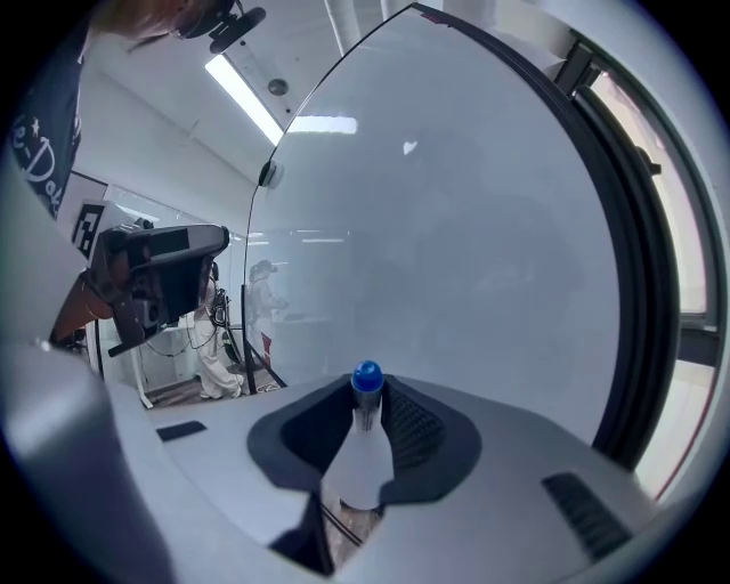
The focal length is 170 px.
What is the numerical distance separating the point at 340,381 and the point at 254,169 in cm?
371.7

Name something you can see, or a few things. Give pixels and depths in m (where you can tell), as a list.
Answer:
- marker (363, 457)
- whiteboard (456, 229): 0.112 m

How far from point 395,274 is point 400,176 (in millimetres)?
95

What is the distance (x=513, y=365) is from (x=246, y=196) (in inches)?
154.03

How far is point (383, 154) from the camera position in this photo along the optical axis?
0.16 metres

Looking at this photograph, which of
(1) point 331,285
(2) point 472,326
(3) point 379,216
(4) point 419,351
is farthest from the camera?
(1) point 331,285

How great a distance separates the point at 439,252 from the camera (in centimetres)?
12.2

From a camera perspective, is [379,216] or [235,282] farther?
[235,282]

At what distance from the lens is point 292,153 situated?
1.284 ft

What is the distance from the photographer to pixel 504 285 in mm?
90

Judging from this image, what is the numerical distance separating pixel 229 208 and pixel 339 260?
11.388 ft

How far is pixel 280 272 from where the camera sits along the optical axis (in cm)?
38.6

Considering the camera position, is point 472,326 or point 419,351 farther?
point 419,351

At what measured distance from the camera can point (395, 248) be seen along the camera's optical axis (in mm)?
151

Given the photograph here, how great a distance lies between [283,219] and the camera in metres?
0.38

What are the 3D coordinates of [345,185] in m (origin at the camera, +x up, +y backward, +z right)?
(0.141, -0.207, -0.030)

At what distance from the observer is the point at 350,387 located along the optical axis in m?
0.10

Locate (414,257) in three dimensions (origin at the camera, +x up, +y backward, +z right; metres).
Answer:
(0.028, -0.137, 0.039)
